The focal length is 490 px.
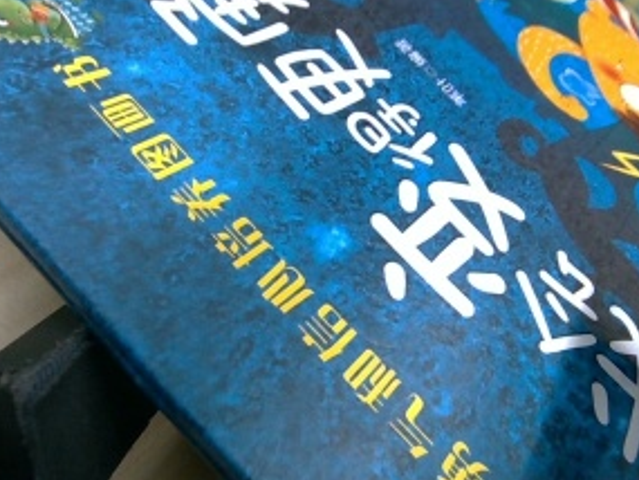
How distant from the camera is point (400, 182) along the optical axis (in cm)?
9.4

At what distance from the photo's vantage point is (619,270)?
103 millimetres

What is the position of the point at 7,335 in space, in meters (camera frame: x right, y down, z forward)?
(-0.067, 0.021, 0.112)

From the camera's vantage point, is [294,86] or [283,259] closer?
[283,259]

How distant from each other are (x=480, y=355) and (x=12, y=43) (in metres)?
0.09

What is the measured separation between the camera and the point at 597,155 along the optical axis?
0.13m

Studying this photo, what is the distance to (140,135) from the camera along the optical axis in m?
0.08

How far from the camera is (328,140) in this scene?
0.306 ft

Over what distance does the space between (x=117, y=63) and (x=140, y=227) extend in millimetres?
33

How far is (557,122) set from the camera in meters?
0.13

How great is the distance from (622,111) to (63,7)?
0.16 metres

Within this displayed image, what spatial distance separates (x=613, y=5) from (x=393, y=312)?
0.20 m

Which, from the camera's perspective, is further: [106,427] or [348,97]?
[348,97]

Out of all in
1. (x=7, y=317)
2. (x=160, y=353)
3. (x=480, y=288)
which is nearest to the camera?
(x=160, y=353)

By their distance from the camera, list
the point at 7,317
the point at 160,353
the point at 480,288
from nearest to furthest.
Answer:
1. the point at 160,353
2. the point at 480,288
3. the point at 7,317

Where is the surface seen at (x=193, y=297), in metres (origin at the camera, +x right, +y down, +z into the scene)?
(-0.017, 0.008, 0.069)

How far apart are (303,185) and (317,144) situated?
0.01 meters

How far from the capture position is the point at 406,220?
89 mm

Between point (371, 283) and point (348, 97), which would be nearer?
point (371, 283)

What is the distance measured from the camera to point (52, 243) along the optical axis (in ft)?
0.22

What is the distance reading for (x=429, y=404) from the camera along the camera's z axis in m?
0.07

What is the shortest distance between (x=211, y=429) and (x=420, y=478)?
29mm

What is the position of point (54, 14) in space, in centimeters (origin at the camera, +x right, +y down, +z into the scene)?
(-4.4, -3.8, 8.8)
